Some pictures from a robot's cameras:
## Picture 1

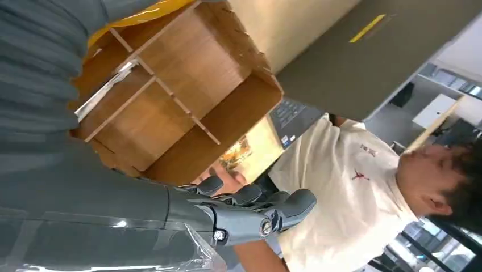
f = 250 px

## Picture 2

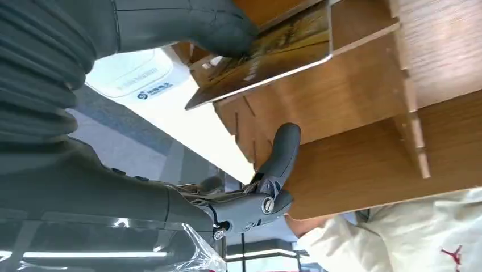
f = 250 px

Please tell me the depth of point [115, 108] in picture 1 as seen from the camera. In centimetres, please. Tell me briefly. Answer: Maybe 22.1 cm.
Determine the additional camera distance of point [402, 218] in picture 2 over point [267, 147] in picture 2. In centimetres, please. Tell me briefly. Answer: Point [402, 218] in picture 2 is farther by 38.0 cm.
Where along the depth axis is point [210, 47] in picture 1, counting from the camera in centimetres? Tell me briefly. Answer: About 27.7 cm from the camera.
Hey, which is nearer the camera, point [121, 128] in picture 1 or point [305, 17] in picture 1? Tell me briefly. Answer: I'd say point [121, 128] in picture 1.
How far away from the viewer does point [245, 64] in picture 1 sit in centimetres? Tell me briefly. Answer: Approximately 30.4 cm.
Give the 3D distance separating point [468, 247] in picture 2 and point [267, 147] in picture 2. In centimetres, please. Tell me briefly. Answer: The distance is about 61.9 cm.
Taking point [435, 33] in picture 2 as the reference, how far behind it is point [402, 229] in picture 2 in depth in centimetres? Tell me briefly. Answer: Around 42.4 cm deeper.
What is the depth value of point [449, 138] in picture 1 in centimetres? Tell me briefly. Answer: Estimated at 223.1 cm.
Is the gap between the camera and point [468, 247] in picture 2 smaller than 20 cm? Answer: nope
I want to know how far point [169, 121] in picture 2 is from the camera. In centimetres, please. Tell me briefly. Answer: 29.4 cm, roughly.
